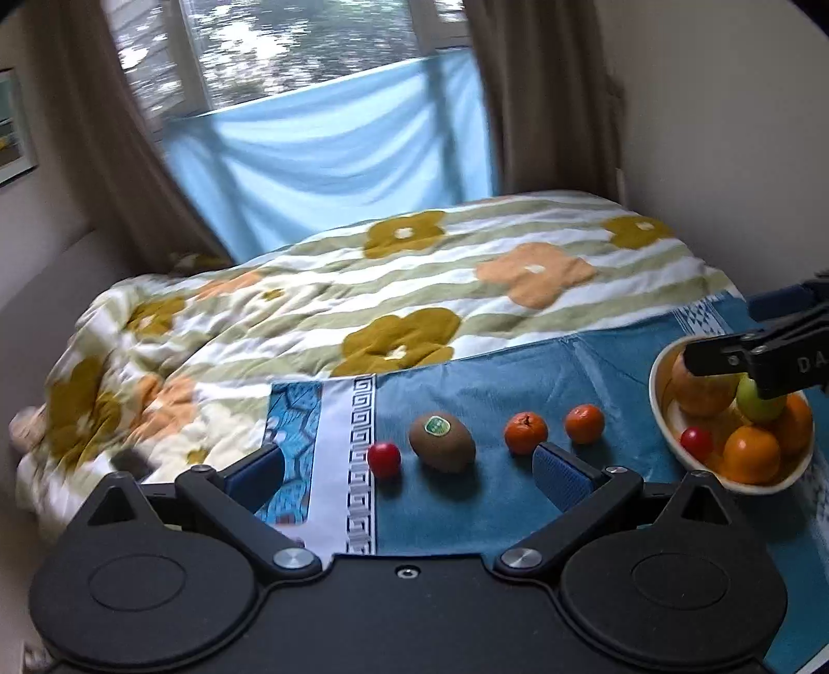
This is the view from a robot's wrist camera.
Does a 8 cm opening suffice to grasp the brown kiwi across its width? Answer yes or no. yes
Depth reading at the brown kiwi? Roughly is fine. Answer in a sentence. The z-distance from the camera to the brown kiwi is 32 cm.
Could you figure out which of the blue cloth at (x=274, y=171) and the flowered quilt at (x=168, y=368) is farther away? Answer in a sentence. Between the blue cloth at (x=274, y=171) and the flowered quilt, the object deeper in the scene is the blue cloth.
